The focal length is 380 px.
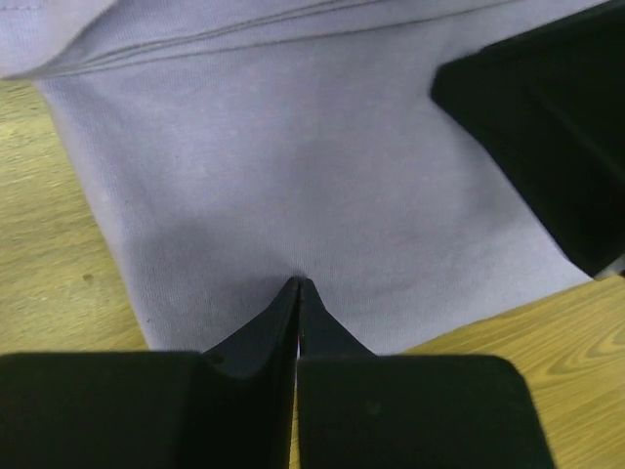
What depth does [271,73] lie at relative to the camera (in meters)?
0.12

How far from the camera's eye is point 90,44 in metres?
0.10

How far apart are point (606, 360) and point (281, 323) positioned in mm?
248

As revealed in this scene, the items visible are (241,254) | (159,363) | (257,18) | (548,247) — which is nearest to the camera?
(159,363)

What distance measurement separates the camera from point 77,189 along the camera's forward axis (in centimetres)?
12.0

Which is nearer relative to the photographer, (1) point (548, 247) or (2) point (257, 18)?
(2) point (257, 18)

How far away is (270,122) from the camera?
124mm

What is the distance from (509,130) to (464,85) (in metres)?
0.02

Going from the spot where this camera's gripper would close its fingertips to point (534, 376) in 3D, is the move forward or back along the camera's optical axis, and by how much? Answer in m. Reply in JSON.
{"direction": "forward", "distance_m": 0.074}

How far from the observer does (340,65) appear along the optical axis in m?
0.12

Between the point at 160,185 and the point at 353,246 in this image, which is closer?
the point at 160,185

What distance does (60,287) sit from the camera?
12.8cm

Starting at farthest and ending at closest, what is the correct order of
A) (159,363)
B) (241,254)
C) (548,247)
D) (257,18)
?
(548,247)
(241,254)
(257,18)
(159,363)

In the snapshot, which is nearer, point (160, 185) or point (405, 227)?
point (160, 185)

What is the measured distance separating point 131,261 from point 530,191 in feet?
0.41

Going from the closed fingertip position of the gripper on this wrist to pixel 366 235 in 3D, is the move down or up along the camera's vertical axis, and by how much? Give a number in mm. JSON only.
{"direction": "up", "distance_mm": 20}

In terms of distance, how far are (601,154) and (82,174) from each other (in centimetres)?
14.0

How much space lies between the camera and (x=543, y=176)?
0.343 ft

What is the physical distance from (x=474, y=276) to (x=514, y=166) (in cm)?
6.9

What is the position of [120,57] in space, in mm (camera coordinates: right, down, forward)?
(-53, -50, 104)

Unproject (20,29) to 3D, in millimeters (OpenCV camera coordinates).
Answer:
(-74, -53, 96)

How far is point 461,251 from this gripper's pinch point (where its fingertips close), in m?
0.07

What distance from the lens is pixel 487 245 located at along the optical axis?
164 mm

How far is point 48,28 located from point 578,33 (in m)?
0.13

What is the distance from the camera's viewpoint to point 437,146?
0.469ft

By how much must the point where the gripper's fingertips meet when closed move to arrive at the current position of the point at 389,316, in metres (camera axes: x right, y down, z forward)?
(0.038, 0.014, 0.013)

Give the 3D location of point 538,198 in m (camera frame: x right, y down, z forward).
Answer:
(0.064, -0.012, 0.108)
